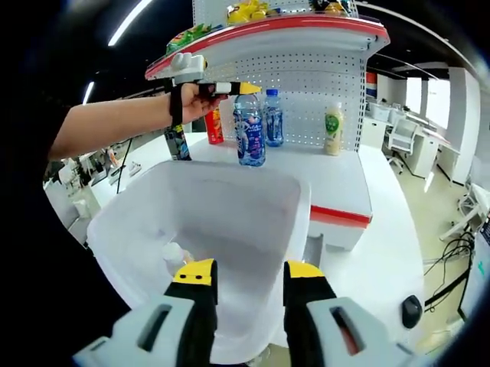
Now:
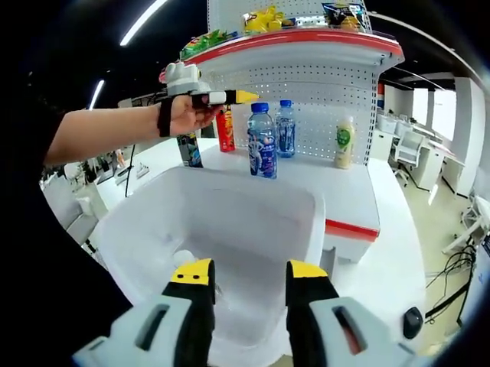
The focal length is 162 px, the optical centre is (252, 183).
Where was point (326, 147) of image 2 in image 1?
[315, 135]
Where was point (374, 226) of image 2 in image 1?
[366, 212]
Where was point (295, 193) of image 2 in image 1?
[281, 181]
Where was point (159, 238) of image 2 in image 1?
[151, 234]
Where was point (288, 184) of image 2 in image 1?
[273, 172]
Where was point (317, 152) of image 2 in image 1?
[306, 140]
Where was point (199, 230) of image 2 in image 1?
[190, 223]
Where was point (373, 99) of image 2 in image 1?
[361, 84]
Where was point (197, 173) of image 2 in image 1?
[186, 166]
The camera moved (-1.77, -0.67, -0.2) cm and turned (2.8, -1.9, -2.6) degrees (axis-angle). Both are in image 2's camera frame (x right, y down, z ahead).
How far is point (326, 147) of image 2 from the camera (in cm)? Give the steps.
Same point in image 1: (315, 135)
Lens distortion: too large to triangulate
Depth by eye ≈ 56.5 cm
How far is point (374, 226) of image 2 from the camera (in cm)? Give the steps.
Same point in image 1: (366, 212)
Lens distortion: too large to triangulate
Depth by eye ≈ 25.5 cm
